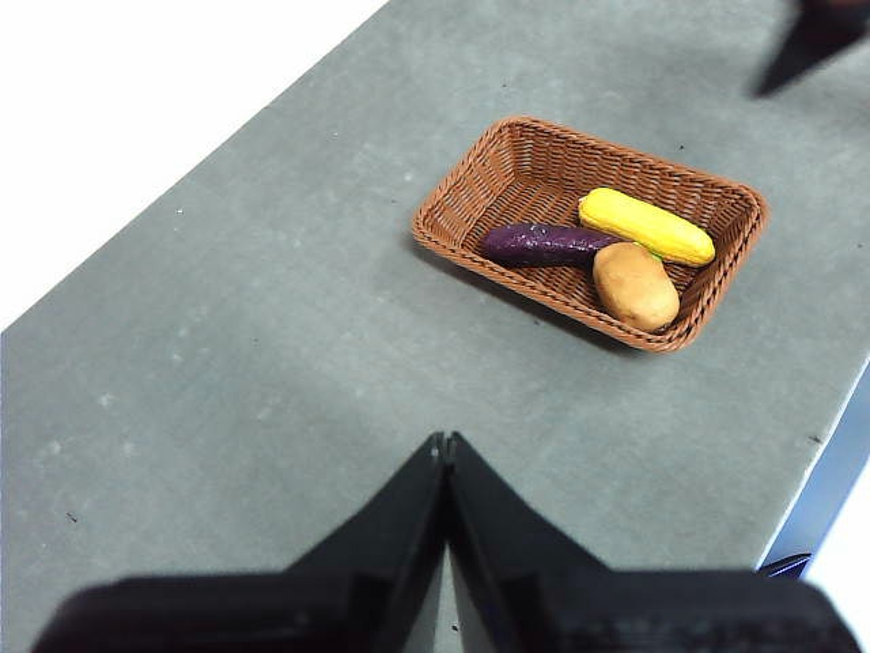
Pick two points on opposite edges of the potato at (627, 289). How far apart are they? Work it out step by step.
Physical size ≈ 6.1 cm
Edges: (602, 303), (665, 270)
Apparent size = √((665 - 602)² + (303 - 270)²) = 71 px
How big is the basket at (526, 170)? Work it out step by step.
Physical size ≈ 28.9 cm
Edges: (463, 159), (728, 285)
Apparent size = √((728 - 463)² + (285 - 159)²) = 293 px
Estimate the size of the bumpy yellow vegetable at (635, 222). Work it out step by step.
Physical size ≈ 13.6 cm
Edges: (582, 200), (714, 255)
Apparent size = √((714 - 582)² + (255 - 200)²) = 143 px
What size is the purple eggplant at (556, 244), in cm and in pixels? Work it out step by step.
Physical size ≈ 12.0 cm
Edges: (481, 244), (606, 244)
Apparent size = 606 - 481 = 125 px
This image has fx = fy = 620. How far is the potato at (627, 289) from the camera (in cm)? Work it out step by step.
Distance from the camera = focal length · physical size / apparent size = 620 · 6.1 / 71 = 53.3 cm
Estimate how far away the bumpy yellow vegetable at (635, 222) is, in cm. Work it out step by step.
Distance from the camera = focal length · physical size / apparent size = 620 · 13.6 / 143 = 59.0 cm
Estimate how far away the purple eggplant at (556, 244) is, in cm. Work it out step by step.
Distance from the camera = focal length · physical size / apparent size = 620 · 12.0 / 125 = 59.5 cm
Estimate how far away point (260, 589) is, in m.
0.06
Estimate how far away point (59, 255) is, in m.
0.75
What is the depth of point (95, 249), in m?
0.78
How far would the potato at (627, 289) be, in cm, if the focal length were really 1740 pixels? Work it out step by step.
Distance from the camera = focal length · physical size / apparent size = 1740 · 6.1 / 71 = 149.5 cm
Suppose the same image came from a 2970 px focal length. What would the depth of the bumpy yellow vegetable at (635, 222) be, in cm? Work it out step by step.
Distance from the camera = focal length · physical size / apparent size = 2970 · 13.6 / 143 = 282.5 cm
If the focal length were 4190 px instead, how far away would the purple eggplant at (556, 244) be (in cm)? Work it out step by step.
Distance from the camera = focal length · physical size / apparent size = 4190 · 12.0 / 125 = 402.2 cm
